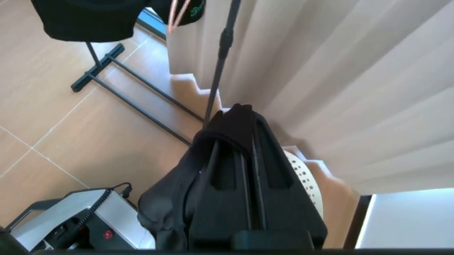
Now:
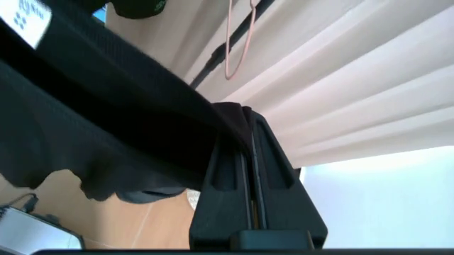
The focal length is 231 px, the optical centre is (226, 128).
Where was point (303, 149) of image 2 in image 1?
[370, 170]
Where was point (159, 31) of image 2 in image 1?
[205, 38]
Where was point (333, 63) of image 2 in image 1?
[378, 49]
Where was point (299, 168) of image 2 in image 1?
[369, 195]
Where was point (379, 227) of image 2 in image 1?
out of view
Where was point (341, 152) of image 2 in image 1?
[422, 177]
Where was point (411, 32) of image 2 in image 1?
out of view
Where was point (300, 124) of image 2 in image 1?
[357, 134]
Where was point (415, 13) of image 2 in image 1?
out of view
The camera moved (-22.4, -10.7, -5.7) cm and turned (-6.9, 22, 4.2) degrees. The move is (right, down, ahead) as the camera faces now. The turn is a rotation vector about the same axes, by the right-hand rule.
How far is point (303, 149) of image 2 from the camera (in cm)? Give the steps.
Same point in image 1: (370, 170)
Lens distortion: small
With the camera's turn undone = (370, 170) rotated by (6.9, -22, -4.2) degrees = (267, 132)
Shift in x = 267 − 303 = -36 px
Pixels from centre = 267 − 226 = 41 px
Depth = (focal length × move right − pixels from centre × move ahead) ÷ shift = (231 × (-22.4) − 41 × (-5.7)) ÷ (-36) = (-5174.4 − (-233.7)) ÷ (-36) = -4940.7 ÷ (-36) = 137.2 cm
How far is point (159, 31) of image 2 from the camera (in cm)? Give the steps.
Same point in image 1: (205, 38)
Lens distortion: small
With the camera's turn undone = (205, 38) rotated by (6.9, -22, -4.2) degrees = (93, -5)
Shift in x = 93 − 159 = -66 px
Pixels from centre = 93 − 226 = -133 px
Depth = (focal length × move right − pixels from centre × move ahead) ÷ shift = (231 × (-22.4) − (-133) × (-5.7)) ÷ (-66) = (-5174.4 − 758.1) ÷ (-66) = -5932.5 ÷ (-66) = 89.9 cm
